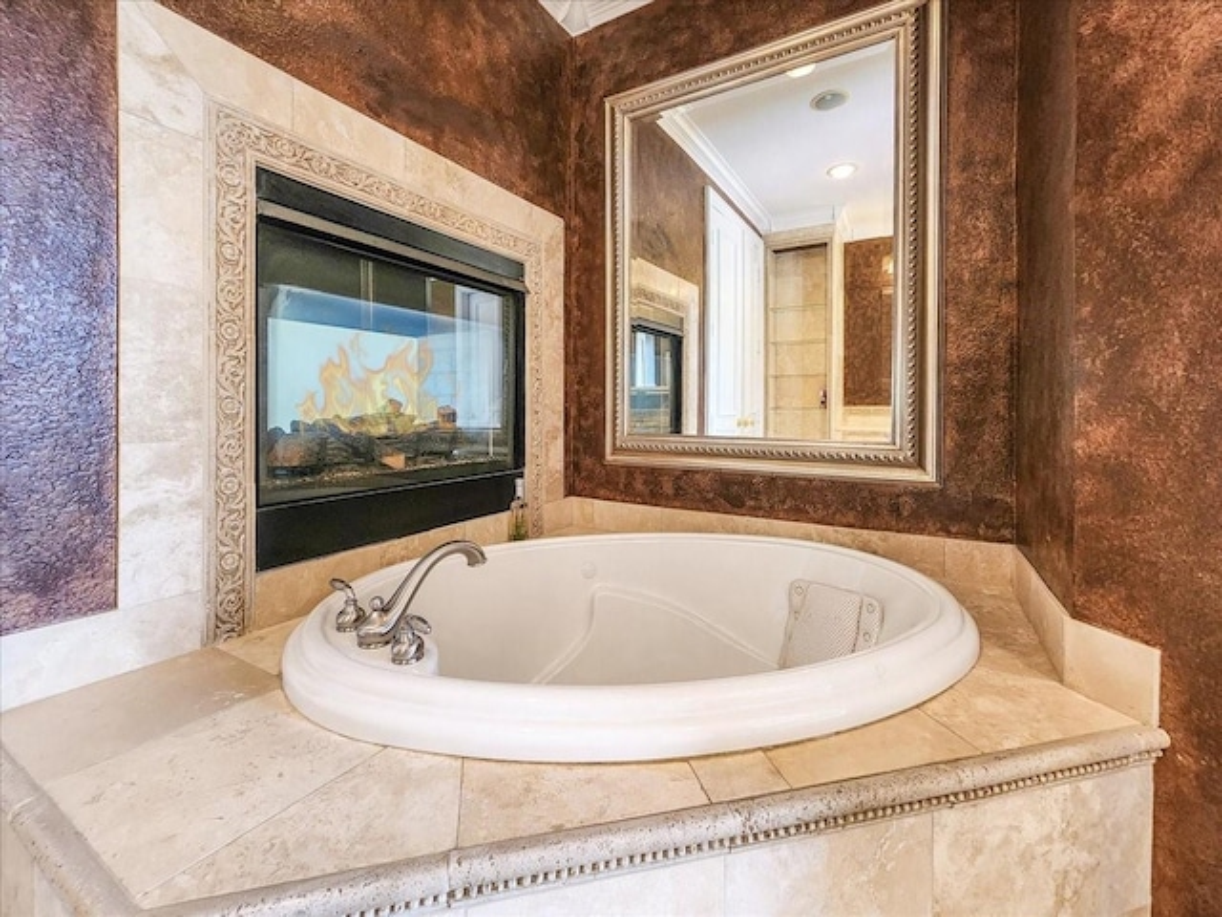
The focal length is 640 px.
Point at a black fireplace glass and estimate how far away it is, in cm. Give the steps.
Location: (379, 384)
Edges: (359, 209), (390, 533)
Size in pixels = √((390 - 359)² + (533 - 209)²) = 325 px
Physical size ≈ 75.1 cm
Distance from the camera = focal length × physical size / size in pixels = 640 × 75.1 / 325 = 147.9 cm
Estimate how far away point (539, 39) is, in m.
1.919
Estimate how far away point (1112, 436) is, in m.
0.969
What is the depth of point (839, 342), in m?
1.670
